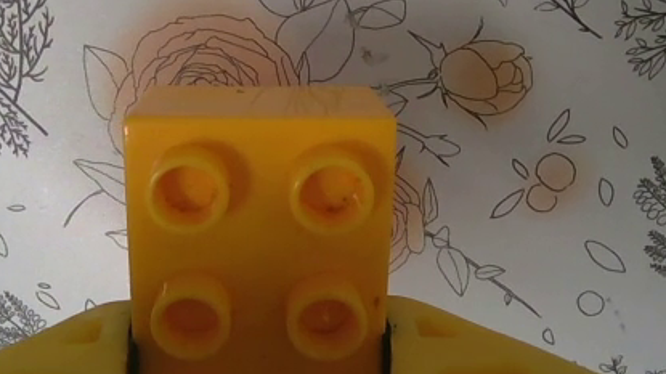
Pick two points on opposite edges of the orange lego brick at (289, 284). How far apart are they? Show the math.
True size ~ 3.2 cm
Edges: (132, 284), (385, 284)
Size in the image = 385 - 132 = 253 px
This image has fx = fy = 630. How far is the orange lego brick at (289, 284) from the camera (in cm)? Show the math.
Depth = focal length * true size / size in the image = 630 * 3.2 / 253 = 8.0 cm
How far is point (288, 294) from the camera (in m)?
0.08
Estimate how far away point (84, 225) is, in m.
0.14
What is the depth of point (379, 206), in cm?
7.8
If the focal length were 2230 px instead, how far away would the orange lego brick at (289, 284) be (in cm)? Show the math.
Depth = focal length * true size / size in the image = 2230 * 3.2 / 253 = 28.2 cm
